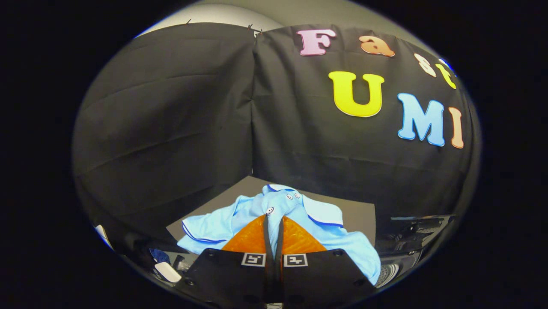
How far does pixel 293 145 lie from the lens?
2.753 ft

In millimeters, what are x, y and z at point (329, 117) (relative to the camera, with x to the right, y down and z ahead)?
(282, -276, 709)

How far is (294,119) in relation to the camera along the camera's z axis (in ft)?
2.560

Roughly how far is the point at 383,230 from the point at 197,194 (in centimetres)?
133.8

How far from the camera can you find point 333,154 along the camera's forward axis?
2.515ft

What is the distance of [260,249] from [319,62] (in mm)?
940

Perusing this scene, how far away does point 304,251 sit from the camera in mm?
74

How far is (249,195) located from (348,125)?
25.75 inches

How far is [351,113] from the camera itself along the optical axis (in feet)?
2.152

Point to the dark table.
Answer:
[355,214]

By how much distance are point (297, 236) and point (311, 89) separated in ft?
2.655

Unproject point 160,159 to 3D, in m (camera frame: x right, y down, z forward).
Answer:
(-0.576, -0.008, 0.507)

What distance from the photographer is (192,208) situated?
0.705 metres

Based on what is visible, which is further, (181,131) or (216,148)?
(216,148)

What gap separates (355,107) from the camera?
634mm

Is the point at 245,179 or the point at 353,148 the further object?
the point at 353,148

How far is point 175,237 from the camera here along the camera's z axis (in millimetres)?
185

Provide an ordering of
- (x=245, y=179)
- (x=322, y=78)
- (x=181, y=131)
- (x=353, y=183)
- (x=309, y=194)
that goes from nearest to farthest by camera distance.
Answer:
(x=309, y=194), (x=245, y=179), (x=181, y=131), (x=322, y=78), (x=353, y=183)

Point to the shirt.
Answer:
(295,210)
